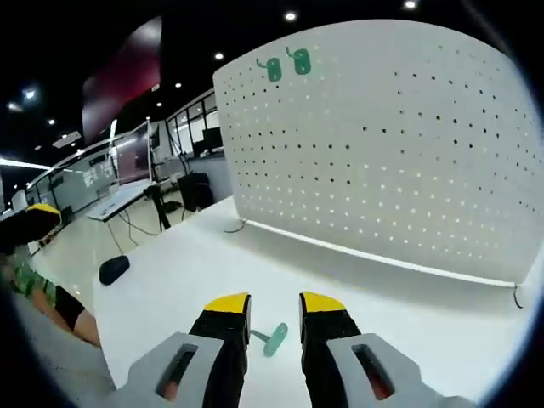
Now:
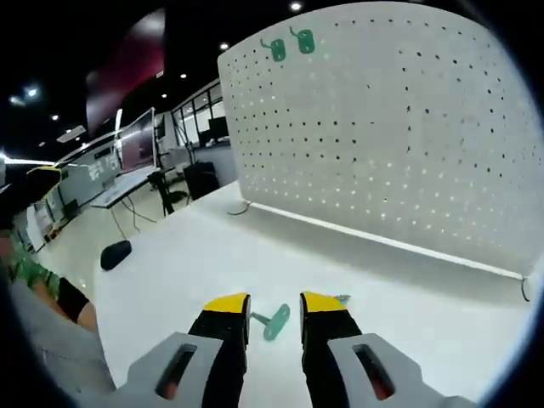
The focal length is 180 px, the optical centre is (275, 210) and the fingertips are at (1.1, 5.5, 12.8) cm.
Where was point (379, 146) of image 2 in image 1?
[373, 169]
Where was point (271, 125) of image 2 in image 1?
[266, 146]
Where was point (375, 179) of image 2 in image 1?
[368, 201]
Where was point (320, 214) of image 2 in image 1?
[315, 233]
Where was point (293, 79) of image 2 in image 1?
[288, 100]
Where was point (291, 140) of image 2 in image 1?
[286, 162]
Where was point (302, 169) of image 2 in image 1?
[297, 190]
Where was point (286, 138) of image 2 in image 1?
[281, 159]
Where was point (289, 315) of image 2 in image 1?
[287, 333]
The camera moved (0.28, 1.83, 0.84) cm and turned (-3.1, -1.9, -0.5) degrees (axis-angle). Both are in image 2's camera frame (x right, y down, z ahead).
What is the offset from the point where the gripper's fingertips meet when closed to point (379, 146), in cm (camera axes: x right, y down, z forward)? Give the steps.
Same point in image 1: (373, 169)
Lens distortion: too large to triangulate
Estimated depth ≈ 19.5 cm
Right of the camera ≈ 13.6 cm
Down from the camera ≈ -8.3 cm
From the fingertips = (right, down, depth) - fingertips = (13.6, -8.3, 19.5) - (1.1, 5.5, 12.8) = (12.5, -13.8, 6.7) cm
Is that point where the fingertips would close? no
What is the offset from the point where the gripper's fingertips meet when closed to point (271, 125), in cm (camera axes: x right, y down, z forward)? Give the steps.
Same point in image 1: (266, 146)
Lens distortion: too large to triangulate
Estimated depth ≈ 28.7 cm
Right of the camera ≈ -0.6 cm
Down from the camera ≈ -14.7 cm
From the fingertips = (right, down, depth) - fingertips = (-0.6, -14.7, 28.7) - (1.1, 5.5, 12.8) = (-1.7, -20.2, 15.9) cm
Is that point where the fingertips would close? no
